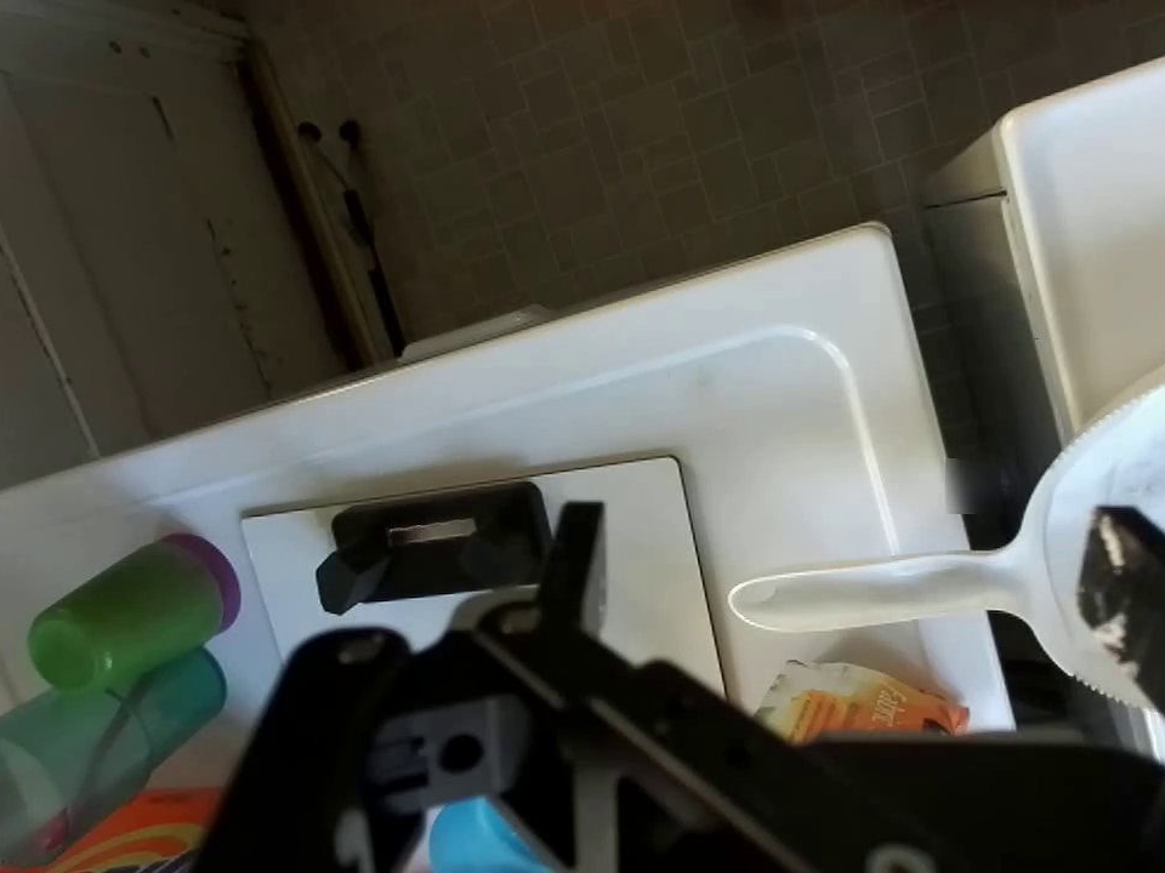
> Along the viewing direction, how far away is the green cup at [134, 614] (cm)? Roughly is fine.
55 cm
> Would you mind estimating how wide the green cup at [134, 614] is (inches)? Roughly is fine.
3 in
